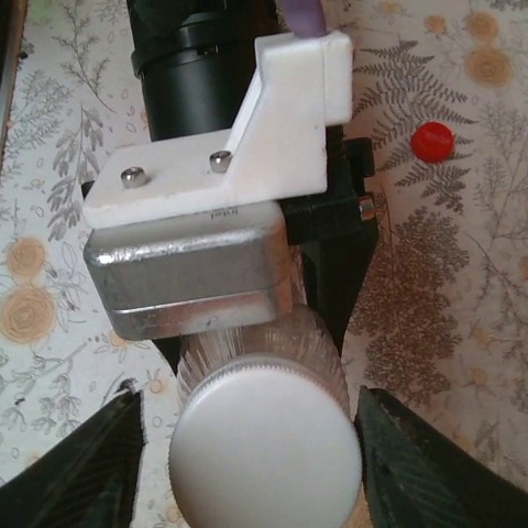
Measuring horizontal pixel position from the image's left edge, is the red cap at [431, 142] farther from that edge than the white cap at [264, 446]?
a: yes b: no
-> a: yes
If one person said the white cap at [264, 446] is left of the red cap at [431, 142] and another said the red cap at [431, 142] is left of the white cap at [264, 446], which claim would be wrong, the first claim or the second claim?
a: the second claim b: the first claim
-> a: the second claim
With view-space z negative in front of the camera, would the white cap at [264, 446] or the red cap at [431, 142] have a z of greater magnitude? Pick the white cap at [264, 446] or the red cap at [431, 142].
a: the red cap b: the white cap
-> a: the red cap
